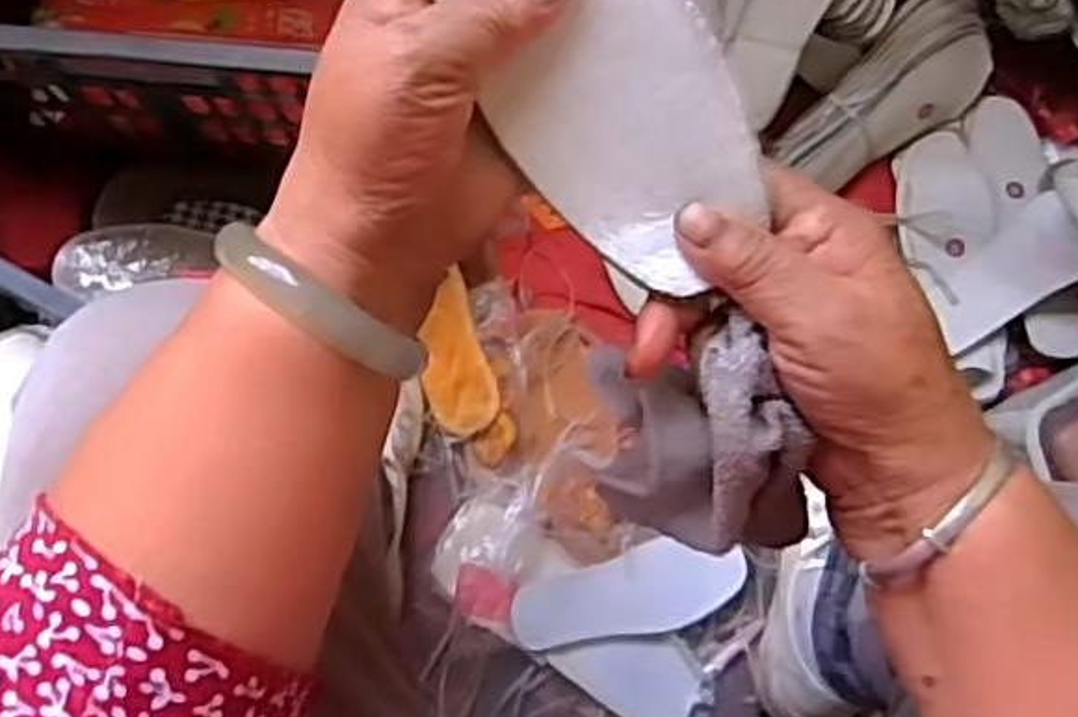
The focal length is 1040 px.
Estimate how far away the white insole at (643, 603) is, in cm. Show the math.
Edges: (509, 619), (748, 567)
Physical span ≈ 18.0 cm
Span in the image = sqrt((748 - 509)^2 + (619 - 567)^2) = 245 px
Depth = focal length * physical span / span in the image = 1040 * 18.0 / 245 = 76.4 cm
